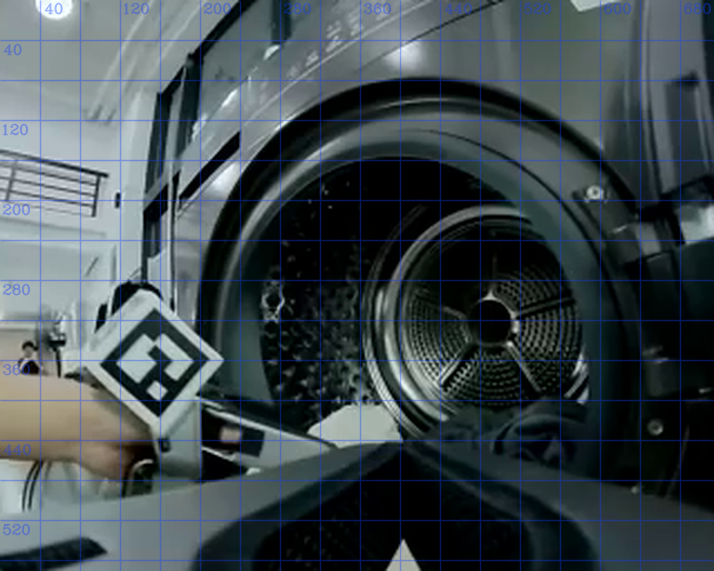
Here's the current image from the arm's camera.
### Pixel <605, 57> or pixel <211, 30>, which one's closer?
pixel <605, 57>

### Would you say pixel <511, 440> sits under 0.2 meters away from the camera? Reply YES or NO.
NO

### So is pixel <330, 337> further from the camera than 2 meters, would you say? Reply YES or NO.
NO

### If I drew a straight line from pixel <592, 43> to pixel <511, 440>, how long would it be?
approx. 0.34 meters

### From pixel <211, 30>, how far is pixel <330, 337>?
approx. 4.52 meters

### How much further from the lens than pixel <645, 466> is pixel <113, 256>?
approx. 3.65 meters

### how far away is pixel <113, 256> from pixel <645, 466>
approx. 4.87 meters

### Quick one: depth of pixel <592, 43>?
approx. 0.16 meters

